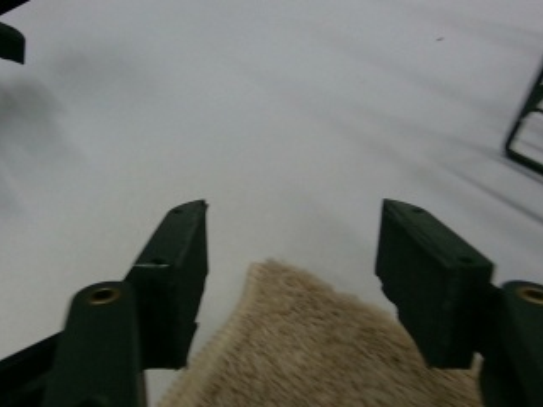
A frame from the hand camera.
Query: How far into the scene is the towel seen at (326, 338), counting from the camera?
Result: Approx. 0.15 m
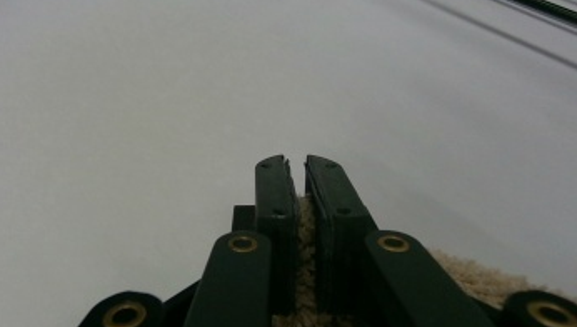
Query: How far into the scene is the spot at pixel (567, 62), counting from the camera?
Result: Approx. 0.17 m
